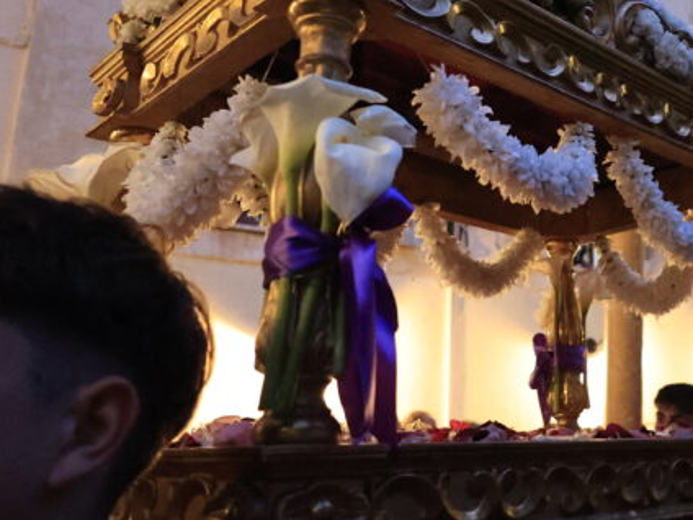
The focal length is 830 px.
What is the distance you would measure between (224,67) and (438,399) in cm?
455

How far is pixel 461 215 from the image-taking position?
14.8 ft

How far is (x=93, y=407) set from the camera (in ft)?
4.83

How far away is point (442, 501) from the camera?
2261 mm

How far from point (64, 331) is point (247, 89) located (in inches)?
54.7

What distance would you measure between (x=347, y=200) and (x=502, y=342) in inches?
218

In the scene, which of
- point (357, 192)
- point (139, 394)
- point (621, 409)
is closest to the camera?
point (139, 394)

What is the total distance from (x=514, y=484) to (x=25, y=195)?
1.49 metres

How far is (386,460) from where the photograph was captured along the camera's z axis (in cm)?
217

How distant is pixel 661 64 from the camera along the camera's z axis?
10.9 ft

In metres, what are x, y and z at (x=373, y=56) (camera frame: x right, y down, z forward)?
(0.11, -0.85, 3.45)

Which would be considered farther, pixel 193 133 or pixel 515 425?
pixel 515 425

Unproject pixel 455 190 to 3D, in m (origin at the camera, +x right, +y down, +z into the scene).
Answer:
(0.58, -0.37, 4.41)

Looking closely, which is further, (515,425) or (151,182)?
(515,425)

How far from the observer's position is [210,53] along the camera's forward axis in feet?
9.28

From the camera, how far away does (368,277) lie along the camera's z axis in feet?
7.20

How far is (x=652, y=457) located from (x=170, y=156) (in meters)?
2.01

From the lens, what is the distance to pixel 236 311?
6.24 metres

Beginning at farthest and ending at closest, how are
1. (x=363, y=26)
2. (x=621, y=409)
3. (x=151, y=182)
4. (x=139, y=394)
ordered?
(x=621, y=409), (x=151, y=182), (x=363, y=26), (x=139, y=394)

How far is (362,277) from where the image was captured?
2.18 meters

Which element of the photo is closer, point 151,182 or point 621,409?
point 151,182

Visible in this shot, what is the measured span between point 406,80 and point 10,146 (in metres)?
2.98

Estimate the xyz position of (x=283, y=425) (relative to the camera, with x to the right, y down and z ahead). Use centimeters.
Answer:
(-13, 38, 209)
